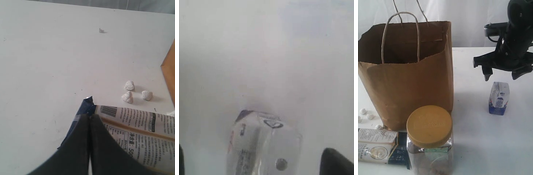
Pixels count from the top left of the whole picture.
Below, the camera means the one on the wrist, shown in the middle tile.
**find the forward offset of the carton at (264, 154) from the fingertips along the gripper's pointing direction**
~29 mm

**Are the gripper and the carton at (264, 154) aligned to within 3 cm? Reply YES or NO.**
YES

